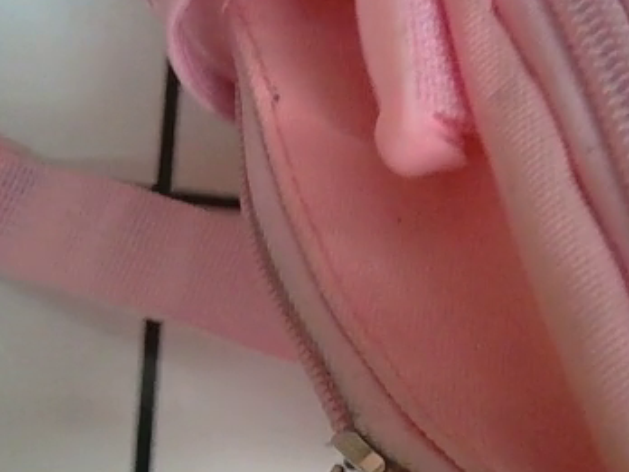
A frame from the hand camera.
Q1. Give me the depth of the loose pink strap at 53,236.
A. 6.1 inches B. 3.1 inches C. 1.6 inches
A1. A.

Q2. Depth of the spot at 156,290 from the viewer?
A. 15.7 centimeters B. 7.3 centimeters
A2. A.

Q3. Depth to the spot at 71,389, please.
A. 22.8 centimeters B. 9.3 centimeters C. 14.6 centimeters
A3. C.

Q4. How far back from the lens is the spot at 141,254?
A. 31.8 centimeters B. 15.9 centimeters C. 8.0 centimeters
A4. B.

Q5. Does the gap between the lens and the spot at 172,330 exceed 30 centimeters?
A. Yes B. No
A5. B.

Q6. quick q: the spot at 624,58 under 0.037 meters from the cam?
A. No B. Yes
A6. A.

